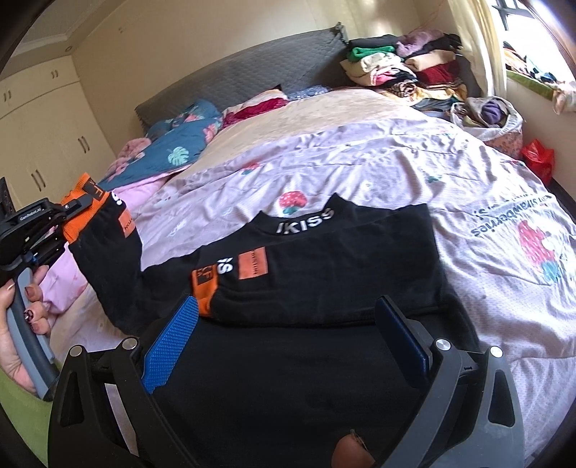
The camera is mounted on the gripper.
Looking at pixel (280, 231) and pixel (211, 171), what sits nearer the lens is pixel (280, 231).
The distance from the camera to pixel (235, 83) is 158 cm.
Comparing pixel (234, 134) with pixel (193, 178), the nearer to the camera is pixel (193, 178).
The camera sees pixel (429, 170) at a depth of 37 cm.
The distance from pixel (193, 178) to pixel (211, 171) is 12 cm.
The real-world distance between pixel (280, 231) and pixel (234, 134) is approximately 104 cm.
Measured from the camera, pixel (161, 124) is 152 cm away.
